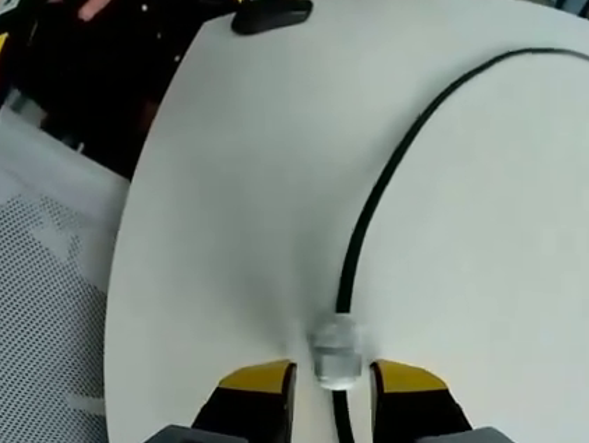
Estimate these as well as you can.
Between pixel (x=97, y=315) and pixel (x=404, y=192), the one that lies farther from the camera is pixel (x=97, y=315).
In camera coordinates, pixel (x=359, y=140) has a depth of 7 inches.
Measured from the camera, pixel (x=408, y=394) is 3 inches away.
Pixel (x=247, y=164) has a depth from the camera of 8 inches.
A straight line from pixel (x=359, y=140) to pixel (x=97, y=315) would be 9 inches long.
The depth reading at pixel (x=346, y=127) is 8 inches.
